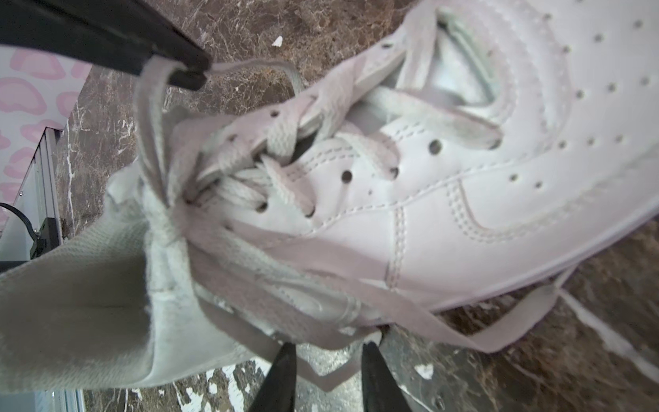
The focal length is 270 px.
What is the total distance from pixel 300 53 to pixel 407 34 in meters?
0.143

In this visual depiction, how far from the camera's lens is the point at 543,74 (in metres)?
0.068

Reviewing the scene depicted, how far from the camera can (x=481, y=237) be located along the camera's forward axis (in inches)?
3.16

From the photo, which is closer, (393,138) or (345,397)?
(393,138)

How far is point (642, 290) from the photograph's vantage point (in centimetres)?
9.6

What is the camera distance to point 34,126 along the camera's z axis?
0.521m

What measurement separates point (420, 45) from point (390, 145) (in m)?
0.026

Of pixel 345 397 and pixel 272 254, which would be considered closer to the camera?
pixel 272 254

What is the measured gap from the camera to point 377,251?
8.4 centimetres

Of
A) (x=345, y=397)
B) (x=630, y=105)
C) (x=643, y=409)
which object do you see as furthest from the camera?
(x=345, y=397)

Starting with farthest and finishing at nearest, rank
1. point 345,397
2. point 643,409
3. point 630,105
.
point 345,397, point 643,409, point 630,105

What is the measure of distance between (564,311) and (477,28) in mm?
105

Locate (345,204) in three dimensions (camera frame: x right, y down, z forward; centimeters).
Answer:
(0.5, 0.0, 7.9)

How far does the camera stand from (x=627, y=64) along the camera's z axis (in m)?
0.067

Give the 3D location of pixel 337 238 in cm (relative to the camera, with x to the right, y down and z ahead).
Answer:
(0.3, 1.0, 8.2)

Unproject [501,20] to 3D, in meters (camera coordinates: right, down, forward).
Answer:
(0.046, -0.046, 0.071)

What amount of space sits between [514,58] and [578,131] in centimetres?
2.4

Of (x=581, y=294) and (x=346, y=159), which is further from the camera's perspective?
(x=581, y=294)

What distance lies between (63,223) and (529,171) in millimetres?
583

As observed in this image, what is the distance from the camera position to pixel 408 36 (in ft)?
0.247

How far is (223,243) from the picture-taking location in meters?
0.074

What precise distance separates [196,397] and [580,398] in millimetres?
236

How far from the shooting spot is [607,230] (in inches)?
3.10
